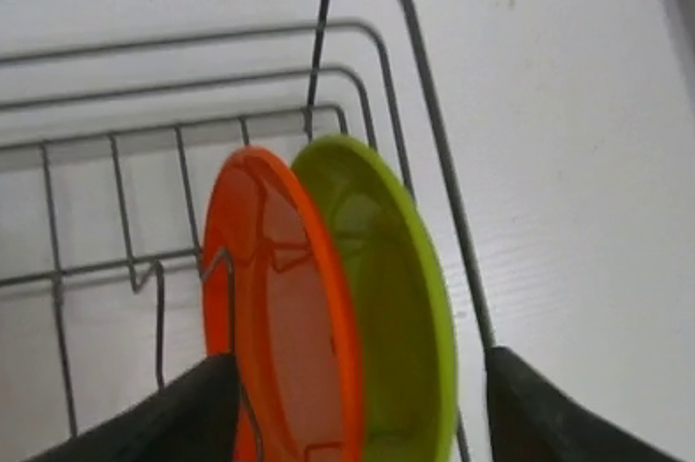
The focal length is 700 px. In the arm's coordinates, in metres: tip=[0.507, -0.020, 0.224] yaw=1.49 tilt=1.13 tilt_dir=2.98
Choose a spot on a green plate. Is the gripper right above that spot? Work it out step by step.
Green plate: pixel (388, 256)
Going straight down, the gripper lands at: (341, 387)
Error right in the picture ~ 0.018 m
Error up in the picture ~ 0.046 m
Picture right, in the arm's axes = (cos(yaw), sin(yaw)) = (cos(1.49), sin(1.49)) = (0.081, 0.997)
Picture up, in the arm's axes = (-sin(yaw), cos(yaw)) = (-0.997, 0.081)
Move = error right * picture right + error up * picture up = 0.018 * (0.081, 0.997) + 0.046 * (-0.997, 0.081) = (-0.044, 0.022) m
New position = tip + move = (0.507, -0.020) + (-0.044, 0.022) = (0.463, 0.002) m
Length of the move = sqrt((-0.044)**2 + 0.022**2) = 0.049 m
Lined up (within 0.02 m)? 0.049 >= 0.02, so no
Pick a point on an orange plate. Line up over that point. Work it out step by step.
Orange plate: pixel (295, 323)
Going straight down, the gripper lands at: (341, 387)
Error right in the picture ~ -0.012 m
Error up in the picture ~ 0.025 m
Picture right, in the arm's axes = (cos(yaw), sin(yaw)) = (cos(1.49), sin(1.49)) = (0.081, 0.997)
Picture up, in the arm's axes = (-sin(yaw), cos(yaw)) = (-0.997, 0.081)
Move = error right * picture right + error up * picture up = -0.012 * (0.081, 0.997) + 0.025 * (-0.997, 0.081) = (-0.026, -0.010) m
New position = tip + move = (0.507, -0.020) + (-0.026, -0.010) = (0.481, -0.030) m
Length of the move = sqrt((-0.026)**2 + (-0.010)**2) = 0.028 m
Already lined up (within 0.02 m)? 0.028 >= 0.02, so no
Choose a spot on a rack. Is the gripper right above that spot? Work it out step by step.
Rack: pixel (78, 111)
Going straight down, the gripper lands at: (341, 387)
Error right in the picture ~ -0.118 m
Error up in the picture ~ 0.145 m
Picture right, in the arm's axes = (cos(yaw), sin(yaw)) = (cos(1.49), sin(1.49)) = (0.081, 0.997)
Picture up, in the arm's axes = (-sin(yaw), cos(yaw)) = (-0.997, 0.081)
Move = error right * picture right + error up * picture up = -0.118 * (0.081, 0.997) + 0.145 * (-0.997, 0.081) = (-0.154, -0.106) m
New position = tip + move = (0.507, -0.020) + (-0.154, -0.106) = (0.353, -0.126) m
Length of the move = sqrt((-0.154)**2 + (-0.106)**2) = 0.187 m
Lined up (within 0.02 m)? 0.187 >= 0.02, so no
